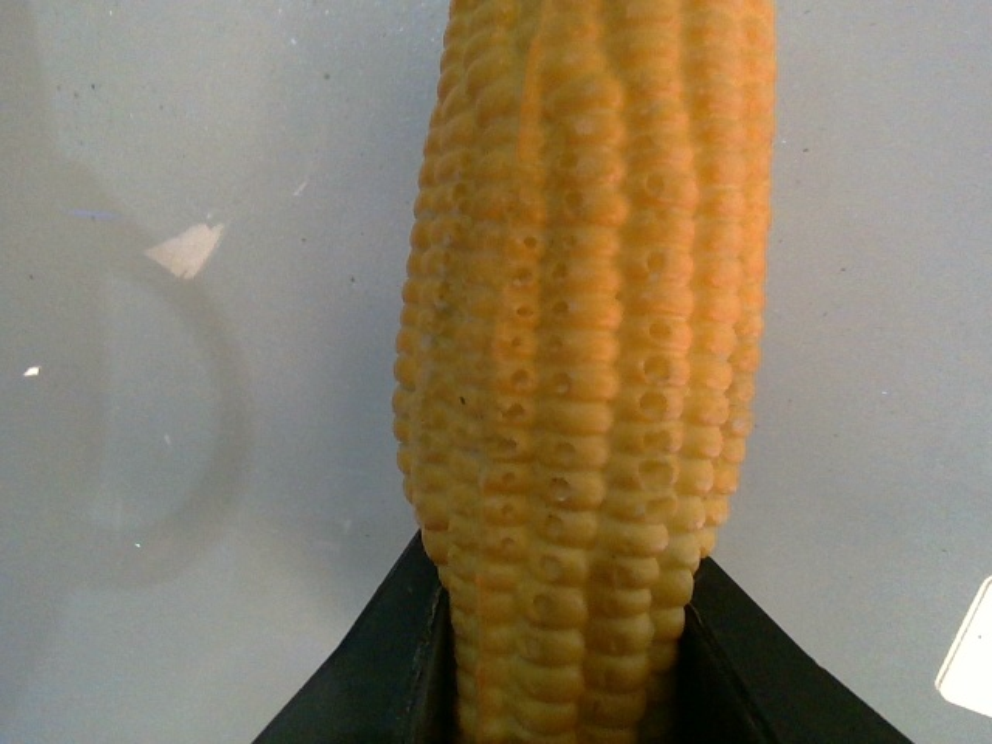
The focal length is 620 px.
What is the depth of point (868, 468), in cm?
11.5
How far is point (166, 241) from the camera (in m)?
0.123
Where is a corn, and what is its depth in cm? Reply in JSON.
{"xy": [577, 341], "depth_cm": 6.2}
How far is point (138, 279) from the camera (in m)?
0.124
